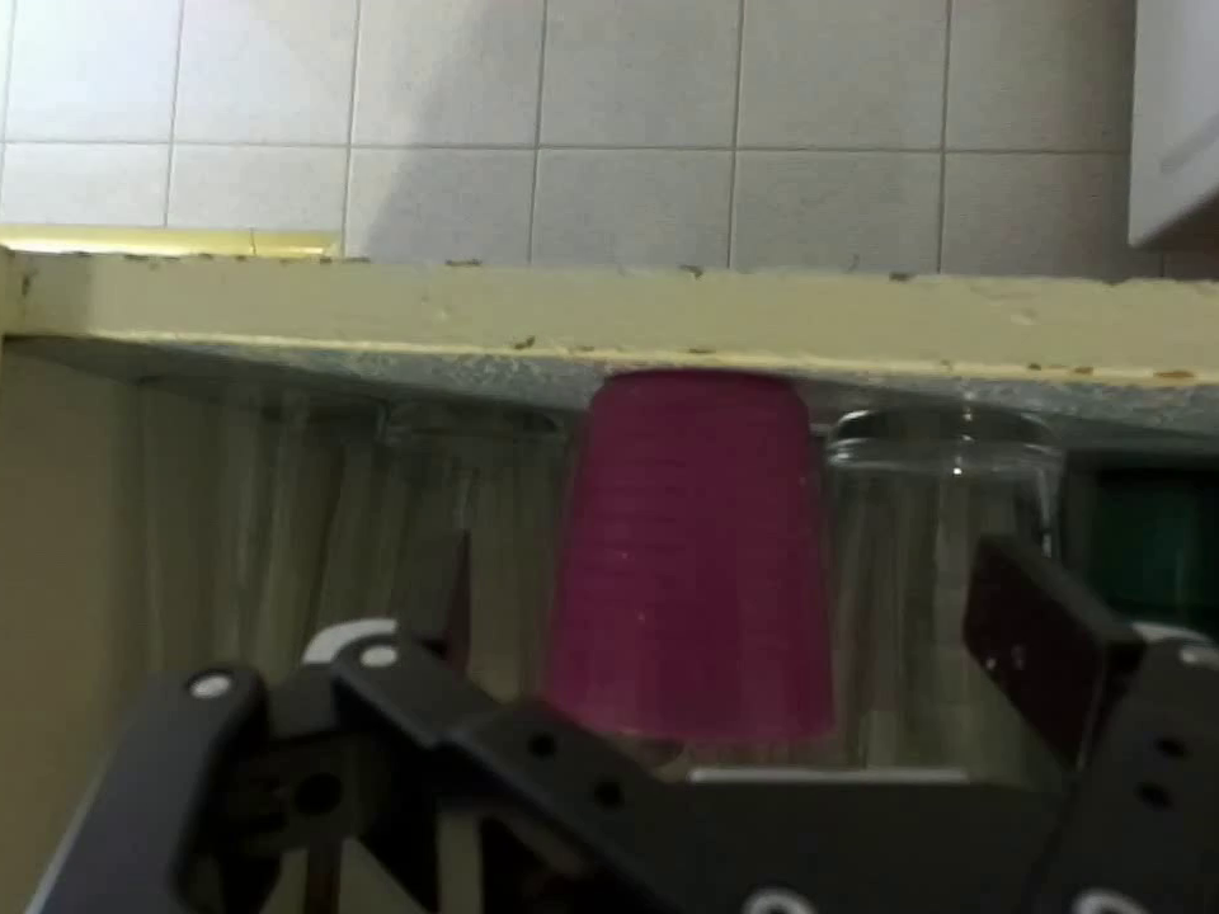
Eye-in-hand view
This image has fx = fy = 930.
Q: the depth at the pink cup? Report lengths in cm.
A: about 21.1 cm
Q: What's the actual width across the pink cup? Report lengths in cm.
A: about 6.7 cm
